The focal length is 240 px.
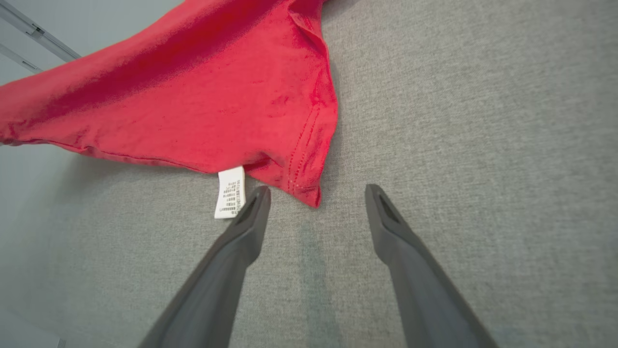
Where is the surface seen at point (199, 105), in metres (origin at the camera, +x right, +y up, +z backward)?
(-0.090, 0.056, -0.194)

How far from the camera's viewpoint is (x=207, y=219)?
0.538ft

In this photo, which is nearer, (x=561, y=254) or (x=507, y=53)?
(x=561, y=254)

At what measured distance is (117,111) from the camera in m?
0.217

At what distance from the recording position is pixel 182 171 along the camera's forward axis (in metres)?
0.192

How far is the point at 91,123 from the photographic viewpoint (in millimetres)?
217

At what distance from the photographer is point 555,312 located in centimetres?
8.1

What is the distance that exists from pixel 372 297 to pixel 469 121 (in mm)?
97

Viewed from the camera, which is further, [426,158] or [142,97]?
[142,97]

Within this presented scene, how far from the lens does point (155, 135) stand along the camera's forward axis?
198 mm

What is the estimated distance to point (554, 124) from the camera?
0.099 metres

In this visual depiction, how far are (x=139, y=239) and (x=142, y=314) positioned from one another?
0.056m

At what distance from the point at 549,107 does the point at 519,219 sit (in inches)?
2.14

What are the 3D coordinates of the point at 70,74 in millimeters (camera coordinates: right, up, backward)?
(-215, 89, -204)

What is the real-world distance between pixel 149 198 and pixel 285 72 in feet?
0.510

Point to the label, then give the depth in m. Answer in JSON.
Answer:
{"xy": [230, 191], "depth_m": 0.158}

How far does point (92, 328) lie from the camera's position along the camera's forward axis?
182mm

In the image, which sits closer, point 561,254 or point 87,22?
point 561,254
